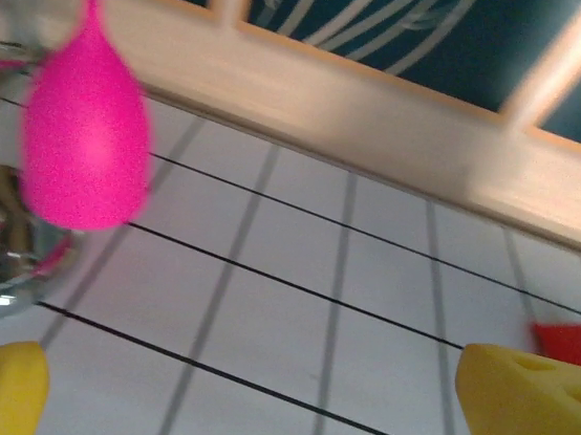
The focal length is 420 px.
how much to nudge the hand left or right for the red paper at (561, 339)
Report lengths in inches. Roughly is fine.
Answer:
Around 11 in right.
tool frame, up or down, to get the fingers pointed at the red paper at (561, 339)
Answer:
The gripper should go down.
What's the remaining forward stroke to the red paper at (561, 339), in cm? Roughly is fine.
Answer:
Roughly 22 cm ahead of the tips.
